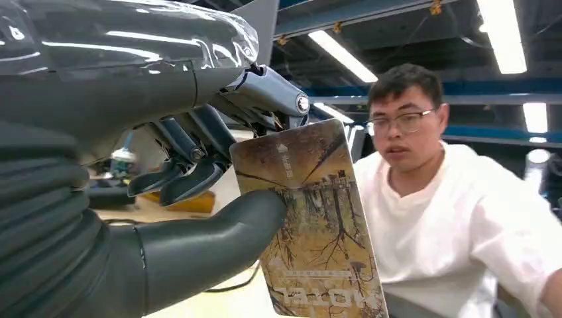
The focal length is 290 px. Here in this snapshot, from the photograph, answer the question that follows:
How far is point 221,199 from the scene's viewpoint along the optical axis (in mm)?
921

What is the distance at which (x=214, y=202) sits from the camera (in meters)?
0.91
